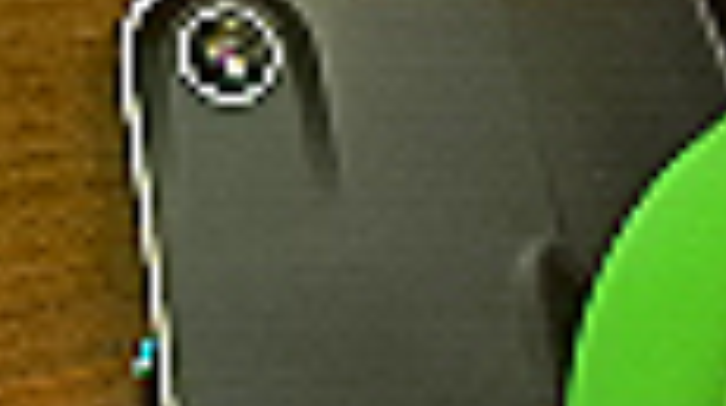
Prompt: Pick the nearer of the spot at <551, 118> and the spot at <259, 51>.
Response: the spot at <259, 51>

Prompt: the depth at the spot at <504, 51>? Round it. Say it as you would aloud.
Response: fifty-one centimetres

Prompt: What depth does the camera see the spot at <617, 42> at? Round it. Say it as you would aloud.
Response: fifty-eight centimetres

